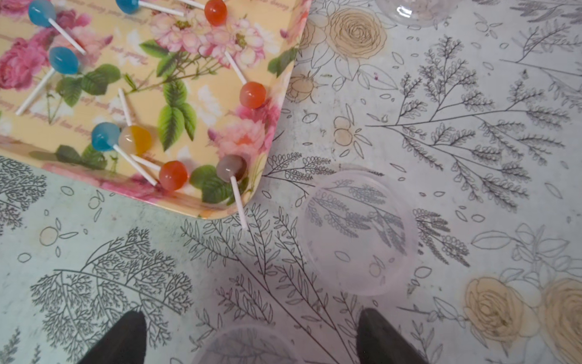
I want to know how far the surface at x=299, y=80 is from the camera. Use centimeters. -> 17.6 centimeters
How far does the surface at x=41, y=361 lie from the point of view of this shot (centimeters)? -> 11.7 centimeters
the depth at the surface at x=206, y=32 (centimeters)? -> 17.1 centimeters
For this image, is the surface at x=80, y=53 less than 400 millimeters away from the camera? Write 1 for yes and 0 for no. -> 1
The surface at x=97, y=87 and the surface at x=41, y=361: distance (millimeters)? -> 131 millimeters
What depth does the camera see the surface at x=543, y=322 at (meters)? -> 0.157 meters
